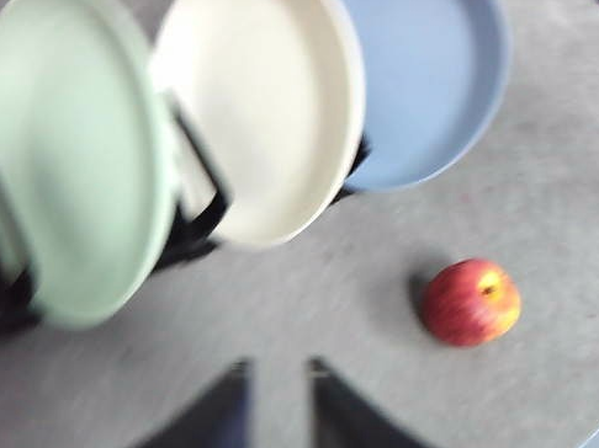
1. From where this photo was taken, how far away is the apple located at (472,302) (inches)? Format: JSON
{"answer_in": 18}
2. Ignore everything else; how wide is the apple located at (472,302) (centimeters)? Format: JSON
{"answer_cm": 8}
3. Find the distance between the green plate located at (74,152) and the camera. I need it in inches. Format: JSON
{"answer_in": 14}
